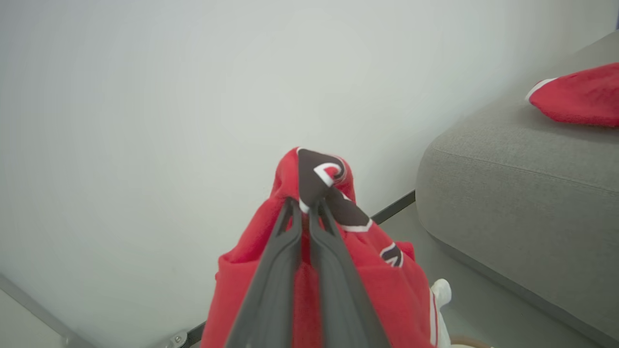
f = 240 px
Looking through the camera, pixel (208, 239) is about 64.0 cm away.
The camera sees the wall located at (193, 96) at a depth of 52.5 cm.
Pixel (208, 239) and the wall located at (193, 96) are 36.7 cm apart.
